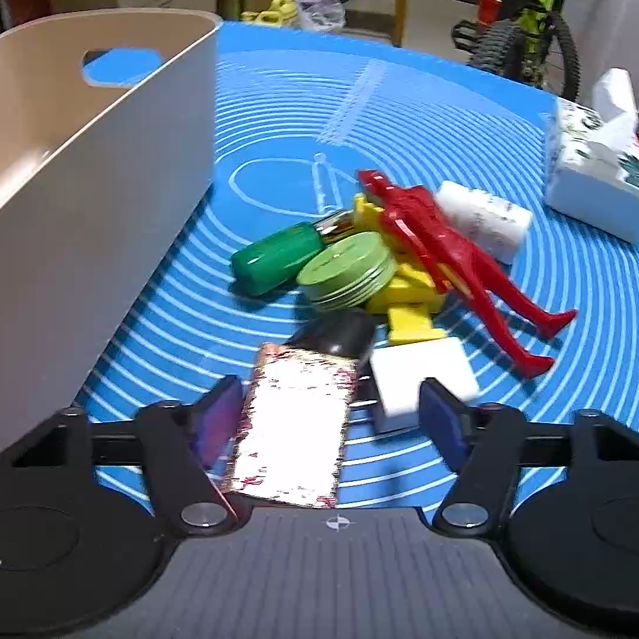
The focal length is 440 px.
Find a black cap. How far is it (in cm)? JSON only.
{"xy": [341, 334], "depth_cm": 19.7}
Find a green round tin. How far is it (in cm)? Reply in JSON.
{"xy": [347, 269], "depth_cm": 22.0}
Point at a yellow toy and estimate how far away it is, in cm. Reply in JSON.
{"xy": [409, 295], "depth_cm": 23.7}
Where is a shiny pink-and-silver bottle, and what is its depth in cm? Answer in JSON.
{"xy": [293, 426], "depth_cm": 14.6}
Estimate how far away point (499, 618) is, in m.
0.038
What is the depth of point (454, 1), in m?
2.640
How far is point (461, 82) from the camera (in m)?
0.487
